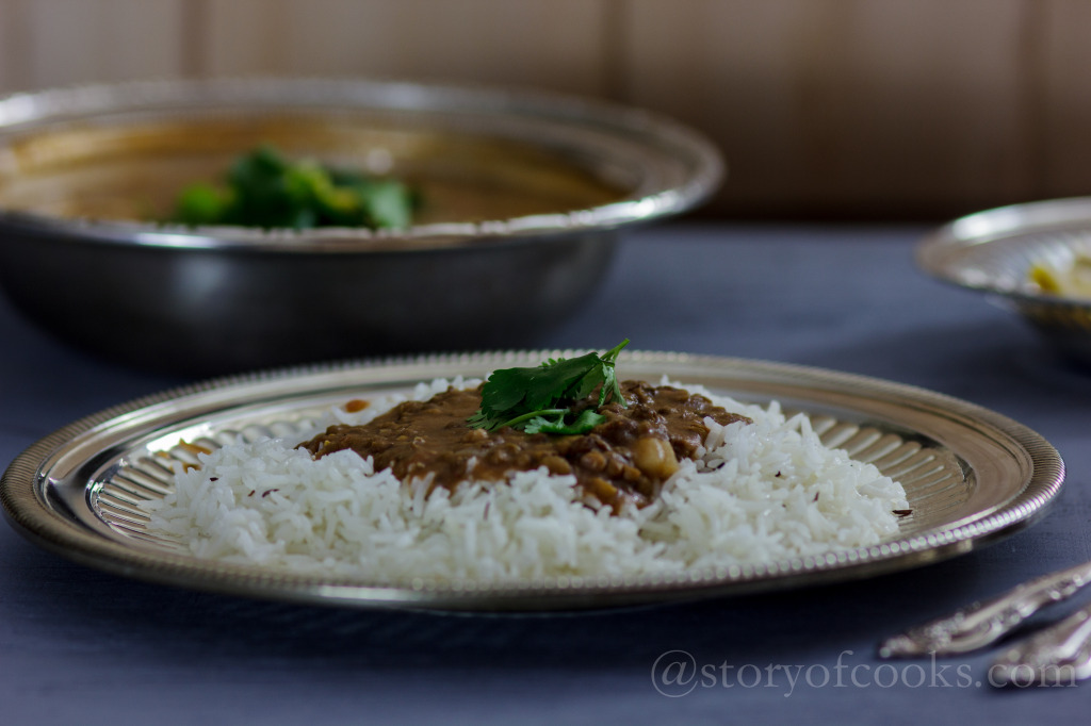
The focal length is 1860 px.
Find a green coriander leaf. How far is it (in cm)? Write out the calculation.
Pixel: (547, 392)
Edges: (467, 418), (614, 372)
Span in the image = √((614 - 467)² + (418 - 372)²) = 154 px
Real span ≈ 3.7 cm
Depth = focal length · real span / span in the image = 1860 · 3.7 / 154 = 44.7 cm
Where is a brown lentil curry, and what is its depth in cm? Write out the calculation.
Pixel: (503, 452)
Edges: (300, 446), (748, 419)
Span in the image = √((748 - 300)² + (446 - 419)²) = 449 px
Real span ≈ 10.5 cm
Depth = focal length · real span / span in the image = 1860 · 10.5 / 449 = 43.5 cm
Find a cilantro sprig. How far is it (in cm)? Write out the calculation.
Pixel: (296, 196)
Edges: (180, 194), (418, 198)
Span in the image = √((418 - 180)² + (198 - 194)²) = 238 px
Real span ≈ 8.3 cm
Depth = focal length · real span / span in the image = 1860 · 8.3 / 238 = 64.9 cm
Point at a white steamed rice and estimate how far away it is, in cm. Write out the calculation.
Pixel: (534, 510)
Edges: (151, 515), (905, 499)
Span in the image = √((905 - 151)² + (515 - 499)²) = 754 px
Real span ≈ 17.0 cm
Depth = focal length · real span / span in the image = 1860 · 17.0 / 754 = 41.9 cm
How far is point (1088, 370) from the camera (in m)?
0.60
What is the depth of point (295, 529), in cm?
42.0
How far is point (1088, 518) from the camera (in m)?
0.47
